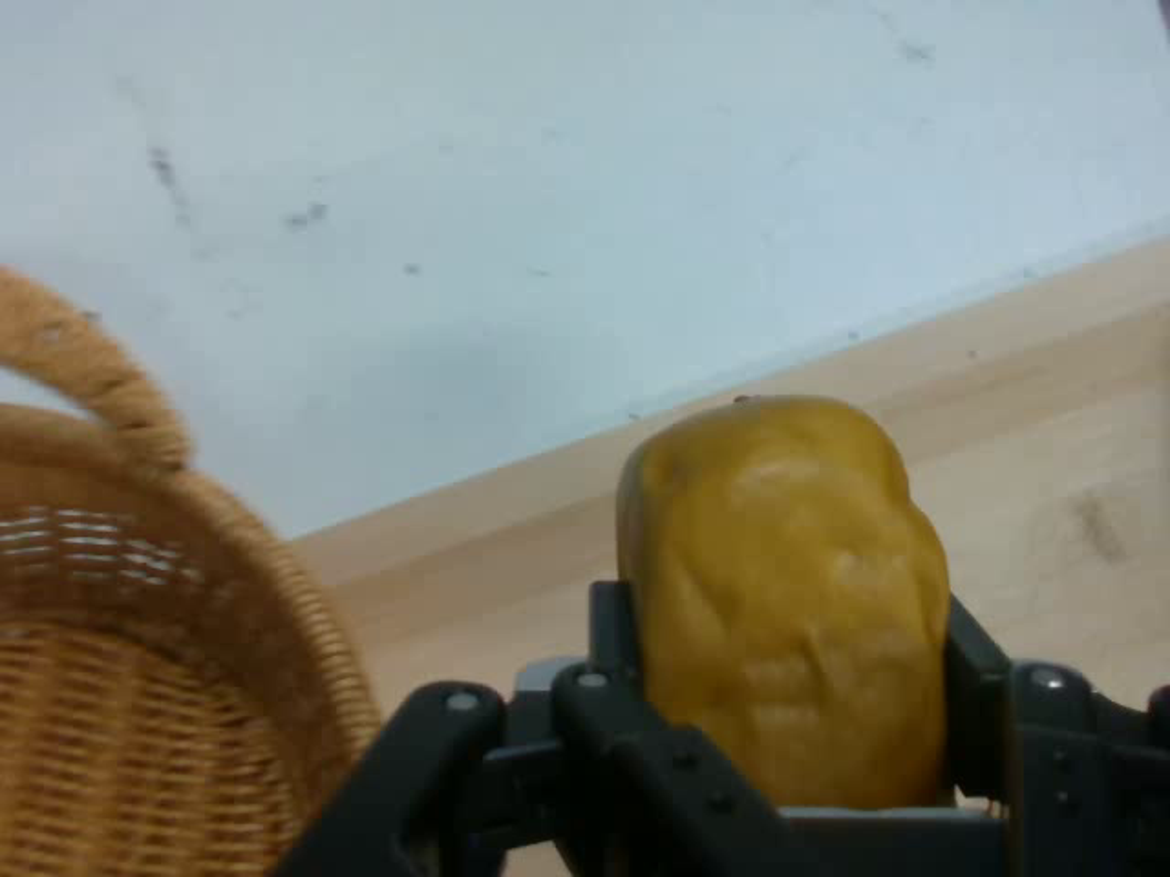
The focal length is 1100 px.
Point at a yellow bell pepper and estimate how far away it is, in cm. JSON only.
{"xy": [787, 585], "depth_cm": 14.9}
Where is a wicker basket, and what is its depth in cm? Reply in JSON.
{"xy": [128, 678], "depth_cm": 33.3}
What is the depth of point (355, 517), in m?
0.36
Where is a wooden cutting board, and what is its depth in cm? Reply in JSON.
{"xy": [1024, 441], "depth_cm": 35.0}
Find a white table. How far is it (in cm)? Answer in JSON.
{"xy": [551, 220], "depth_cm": 39.1}
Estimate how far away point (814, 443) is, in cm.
16.0
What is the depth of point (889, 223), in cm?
38.2
